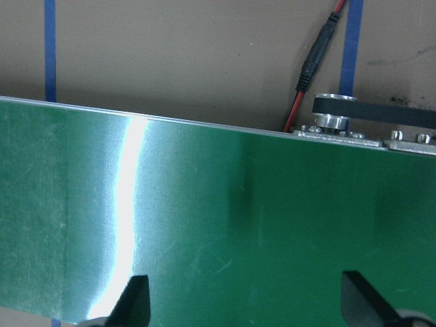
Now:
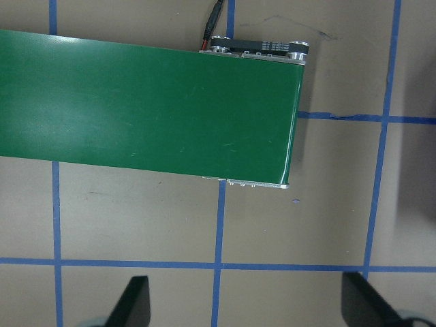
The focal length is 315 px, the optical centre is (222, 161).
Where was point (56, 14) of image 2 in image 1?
[56, 50]
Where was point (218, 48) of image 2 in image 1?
[329, 118]
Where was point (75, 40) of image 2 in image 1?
[64, 107]
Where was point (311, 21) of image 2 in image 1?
out of view
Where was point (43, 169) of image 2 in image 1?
hidden
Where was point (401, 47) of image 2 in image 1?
out of view
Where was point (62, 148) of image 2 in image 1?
[42, 290]
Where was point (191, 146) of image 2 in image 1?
[267, 310]
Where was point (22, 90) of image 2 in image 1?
out of view
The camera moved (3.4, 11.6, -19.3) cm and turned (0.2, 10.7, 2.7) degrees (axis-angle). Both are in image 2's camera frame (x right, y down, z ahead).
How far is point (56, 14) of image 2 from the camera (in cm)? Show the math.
Match in image 1: (56, 50)
Lens distortion: small
With the camera's turn undone = (56, 50) rotated by (-0.2, -10.7, -2.7) degrees = (-34, 47)
Disparity in x = -34 - 56 = -90 px
Pixels from centre = -34 - 222 = -256 px
Depth = (focal length * move right - pixels from centre * move ahead) / disparity = (315 * 3.4 - (-256) * (-19.3)) / (-90) = (1071 - 4940.8) / (-90) = -3869.8 / (-90) = 43.0 cm
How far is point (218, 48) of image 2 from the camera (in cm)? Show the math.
Match in image 1: (329, 118)
Lens distortion: small
With the camera's turn undone = (329, 118) rotated by (-0.2, -10.7, -2.7) degrees = (265, 118)
Disparity in y = 118 - 48 = 70 px
Pixels from centre = 118 - 161 = -43 px
Depth = (focal length * move down - pixels from centre * move ahead) / disparity = (315 * 11.6 - (-43) * (-19.3)) / 70 = (3654 - 829.9) / 70 = 2824.1 / 70 = 40.3 cm
